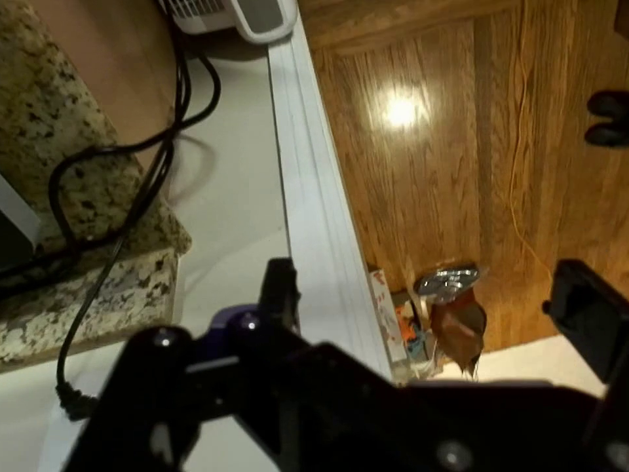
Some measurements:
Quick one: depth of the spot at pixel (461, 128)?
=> around 1.66m
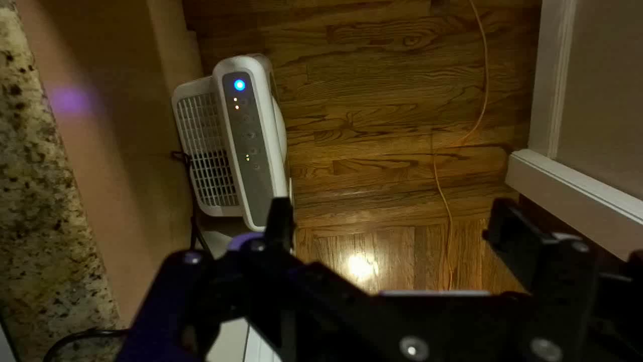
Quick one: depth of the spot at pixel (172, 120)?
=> around 0.89m
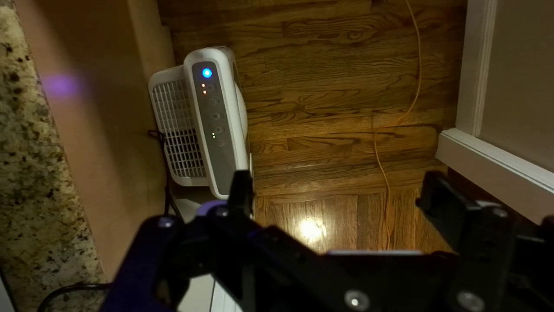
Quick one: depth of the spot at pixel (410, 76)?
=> around 1.36m
